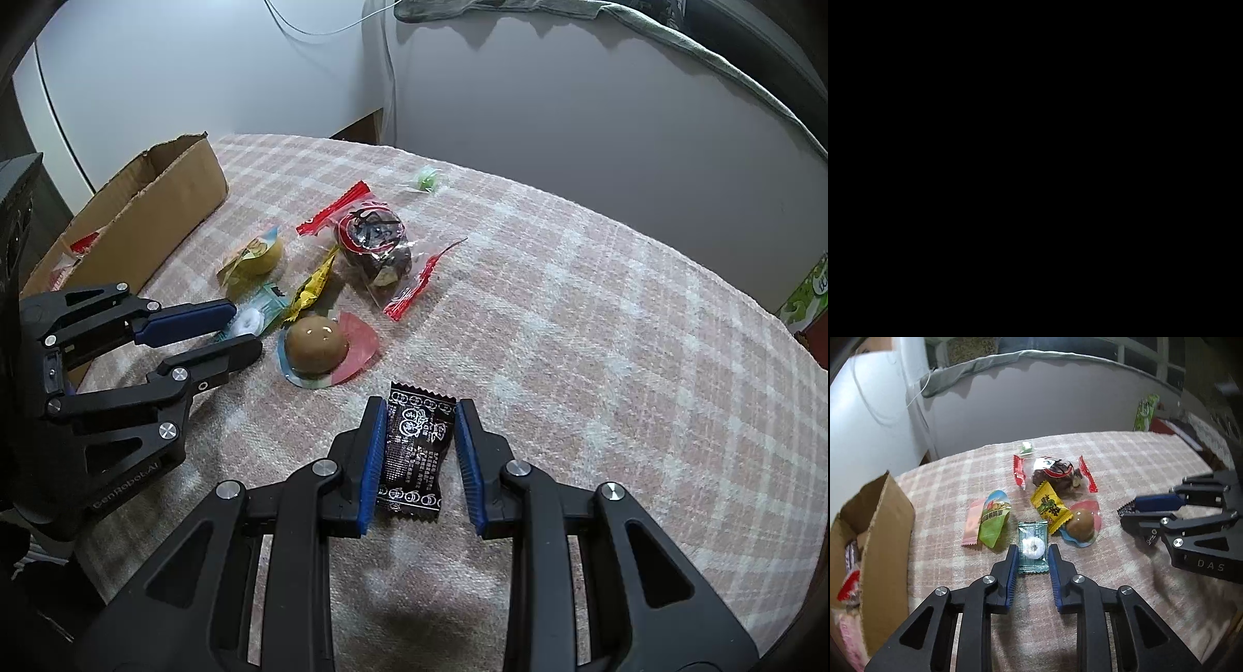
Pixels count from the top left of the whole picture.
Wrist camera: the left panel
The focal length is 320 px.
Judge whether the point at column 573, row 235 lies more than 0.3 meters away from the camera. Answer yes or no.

no

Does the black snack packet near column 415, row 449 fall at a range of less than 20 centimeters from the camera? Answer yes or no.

yes

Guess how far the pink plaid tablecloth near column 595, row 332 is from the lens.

approximately 14.4 centimeters

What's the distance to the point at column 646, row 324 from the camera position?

approximately 14.4 centimeters

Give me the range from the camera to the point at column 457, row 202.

approximately 20.1 centimeters

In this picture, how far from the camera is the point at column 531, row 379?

approximately 13.4 centimeters

